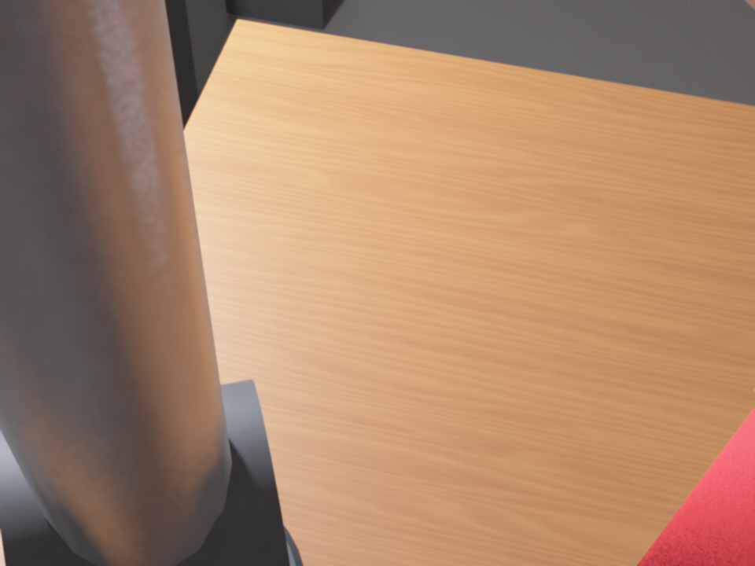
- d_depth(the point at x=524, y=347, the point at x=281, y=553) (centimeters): 23.3
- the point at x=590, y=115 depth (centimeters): 85.3
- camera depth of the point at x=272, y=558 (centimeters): 49.8
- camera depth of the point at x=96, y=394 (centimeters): 35.5
